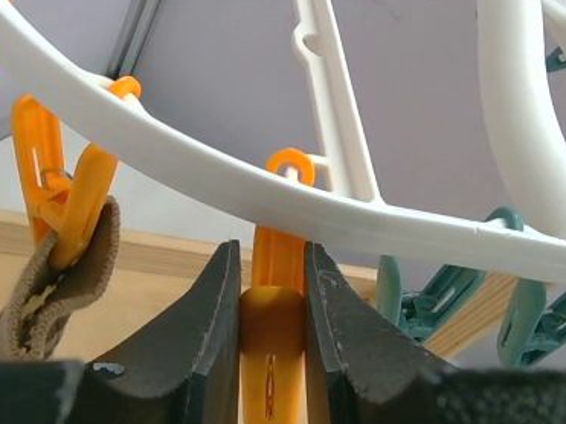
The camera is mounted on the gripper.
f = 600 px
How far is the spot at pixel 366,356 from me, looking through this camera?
It's 3.2 inches away.
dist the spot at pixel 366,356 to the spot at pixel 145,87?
It's about 32.8 inches.
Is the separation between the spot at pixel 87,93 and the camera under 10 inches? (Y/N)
Y
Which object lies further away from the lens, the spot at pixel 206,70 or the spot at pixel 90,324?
The spot at pixel 206,70 lies farther out.
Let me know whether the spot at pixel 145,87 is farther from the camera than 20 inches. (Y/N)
Y
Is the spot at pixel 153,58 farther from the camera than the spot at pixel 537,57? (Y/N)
Y
